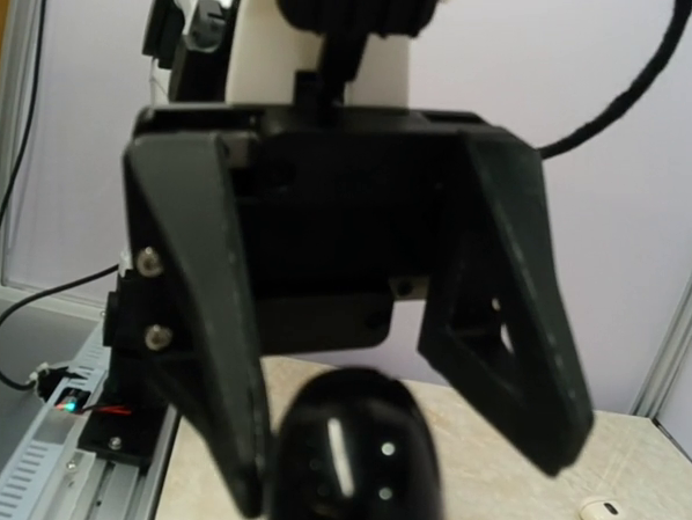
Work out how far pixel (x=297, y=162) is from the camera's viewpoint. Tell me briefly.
Seen from the camera, pixel (x=297, y=162) lies at a depth of 138 mm.
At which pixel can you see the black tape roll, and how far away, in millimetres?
I don't see the black tape roll anywhere in the frame.
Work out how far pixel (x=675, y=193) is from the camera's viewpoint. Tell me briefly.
The camera is separated from pixel (x=675, y=193) by 819 mm.
